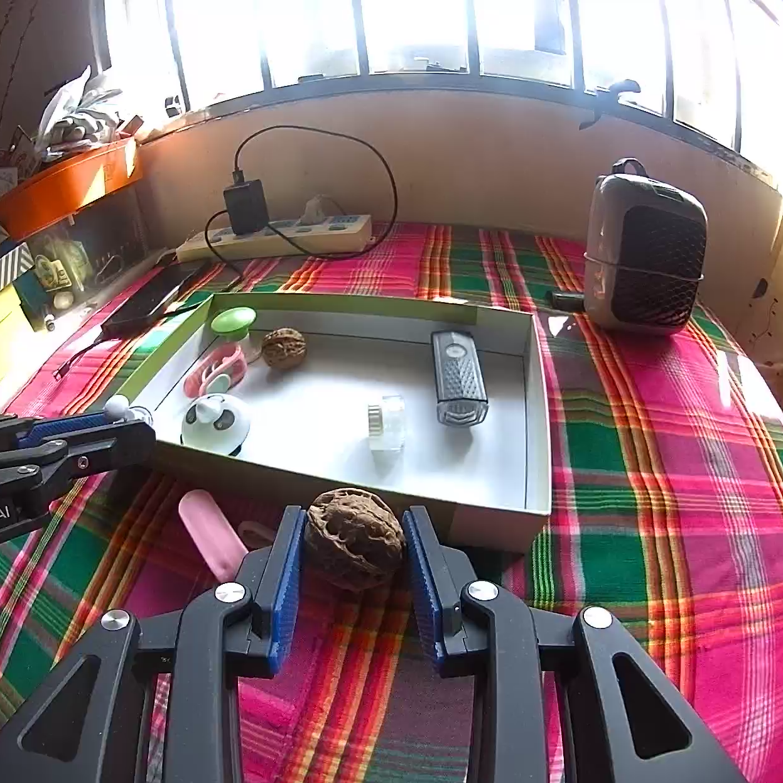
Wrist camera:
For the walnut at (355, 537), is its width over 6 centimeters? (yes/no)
no
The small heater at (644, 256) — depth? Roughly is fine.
21 centimeters
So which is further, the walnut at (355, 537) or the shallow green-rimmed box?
the shallow green-rimmed box
